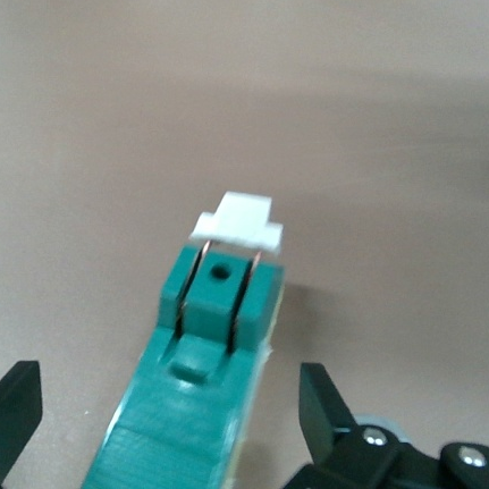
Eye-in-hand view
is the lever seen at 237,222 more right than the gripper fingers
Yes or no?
Yes.

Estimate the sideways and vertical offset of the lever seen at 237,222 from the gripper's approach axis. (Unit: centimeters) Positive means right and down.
2.9, -5.8

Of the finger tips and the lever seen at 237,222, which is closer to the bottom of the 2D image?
The finger tips.

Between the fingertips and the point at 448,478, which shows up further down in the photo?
The point at 448,478.

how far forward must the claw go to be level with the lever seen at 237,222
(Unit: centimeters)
4.4

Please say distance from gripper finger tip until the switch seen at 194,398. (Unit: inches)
0.5

